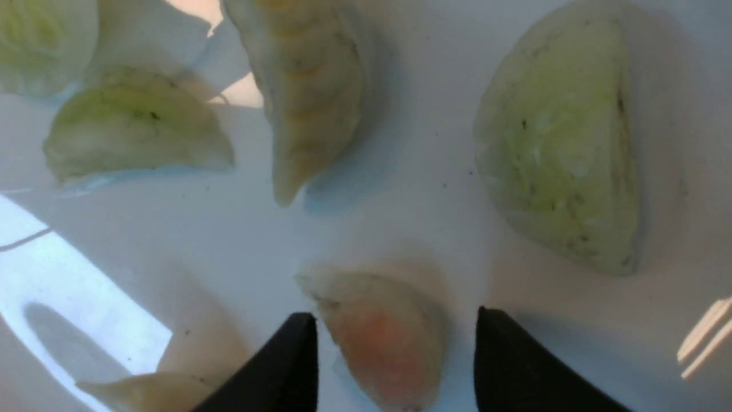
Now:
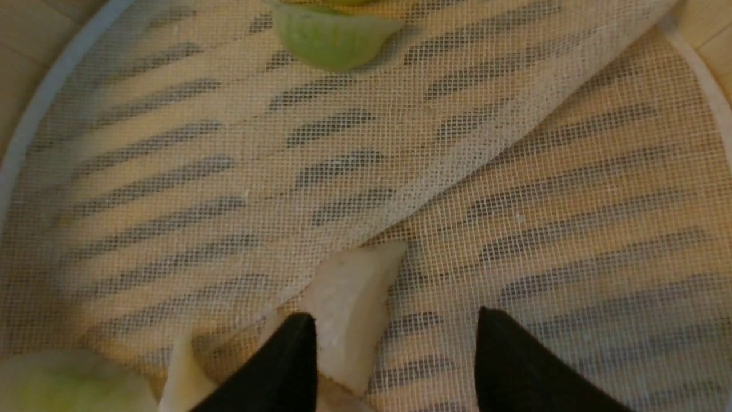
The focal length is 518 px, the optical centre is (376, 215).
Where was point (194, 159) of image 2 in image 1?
out of view
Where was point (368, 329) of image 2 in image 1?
out of view
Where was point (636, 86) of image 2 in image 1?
out of view
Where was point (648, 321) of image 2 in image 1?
out of view
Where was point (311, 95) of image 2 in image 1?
out of view
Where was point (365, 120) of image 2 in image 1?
out of view
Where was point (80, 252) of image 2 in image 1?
out of view
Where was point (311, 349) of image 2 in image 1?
on the gripper
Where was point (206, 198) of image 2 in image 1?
out of view
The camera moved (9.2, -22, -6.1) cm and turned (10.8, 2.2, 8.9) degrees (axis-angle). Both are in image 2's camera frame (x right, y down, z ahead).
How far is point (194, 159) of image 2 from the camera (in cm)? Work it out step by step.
Match in image 1: out of view, so can't triangulate
Estimated depth ~ 17.6 cm
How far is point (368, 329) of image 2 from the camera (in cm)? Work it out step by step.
Match in image 1: out of view, so can't triangulate
Estimated depth ~ 16.1 cm
